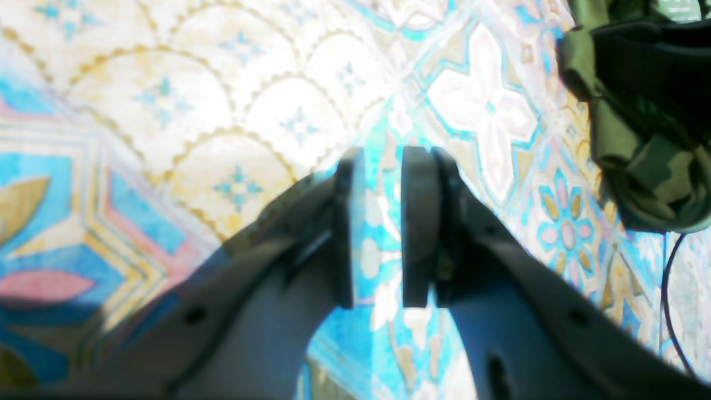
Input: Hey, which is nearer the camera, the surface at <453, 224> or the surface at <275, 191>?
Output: The nearer one is the surface at <453, 224>.
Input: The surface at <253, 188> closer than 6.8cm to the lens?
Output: No
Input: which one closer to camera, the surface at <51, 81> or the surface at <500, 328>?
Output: The surface at <500, 328> is in front.
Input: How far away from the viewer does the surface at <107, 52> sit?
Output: Looks like 9.9cm.
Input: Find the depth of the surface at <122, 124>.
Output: I'd say 9.8cm.
